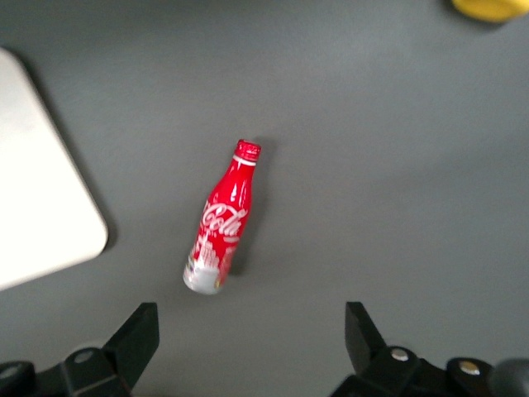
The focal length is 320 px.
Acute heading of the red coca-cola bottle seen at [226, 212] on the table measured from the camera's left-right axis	70 deg
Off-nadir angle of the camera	16 deg
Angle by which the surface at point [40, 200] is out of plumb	89 deg
